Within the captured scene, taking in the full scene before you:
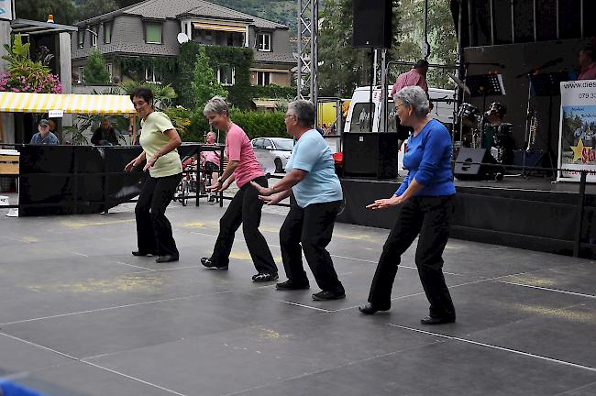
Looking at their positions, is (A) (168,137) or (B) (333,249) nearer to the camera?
(A) (168,137)

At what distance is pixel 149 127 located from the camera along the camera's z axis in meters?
9.35

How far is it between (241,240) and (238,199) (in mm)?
3080

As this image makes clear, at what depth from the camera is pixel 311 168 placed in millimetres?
7457

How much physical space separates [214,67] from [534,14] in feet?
189

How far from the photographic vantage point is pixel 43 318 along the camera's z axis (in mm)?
6918

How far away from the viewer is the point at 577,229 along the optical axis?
35.7ft

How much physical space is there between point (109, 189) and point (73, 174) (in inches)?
28.6

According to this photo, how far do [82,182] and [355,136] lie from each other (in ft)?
15.2

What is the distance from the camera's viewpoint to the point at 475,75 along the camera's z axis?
16453 millimetres

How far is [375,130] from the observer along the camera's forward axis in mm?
22453

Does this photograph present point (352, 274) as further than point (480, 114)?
No

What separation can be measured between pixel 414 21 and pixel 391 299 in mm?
59596

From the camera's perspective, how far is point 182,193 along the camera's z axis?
16938 mm

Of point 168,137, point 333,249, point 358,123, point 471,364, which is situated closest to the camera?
point 471,364

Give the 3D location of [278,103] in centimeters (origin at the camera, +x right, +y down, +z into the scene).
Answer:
(-164, -791, 7294)

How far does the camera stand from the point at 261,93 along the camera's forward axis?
75.5 meters

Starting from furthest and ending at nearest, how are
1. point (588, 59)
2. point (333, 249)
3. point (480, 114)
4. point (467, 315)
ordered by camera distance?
point (480, 114)
point (588, 59)
point (333, 249)
point (467, 315)

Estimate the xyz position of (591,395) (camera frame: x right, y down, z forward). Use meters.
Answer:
(1.70, 1.14, 5.06)

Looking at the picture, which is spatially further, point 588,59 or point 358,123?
point 358,123

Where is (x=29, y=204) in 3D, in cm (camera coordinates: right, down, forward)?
(-434, 11, 1418)

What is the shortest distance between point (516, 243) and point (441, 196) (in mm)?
5258

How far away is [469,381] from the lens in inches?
210
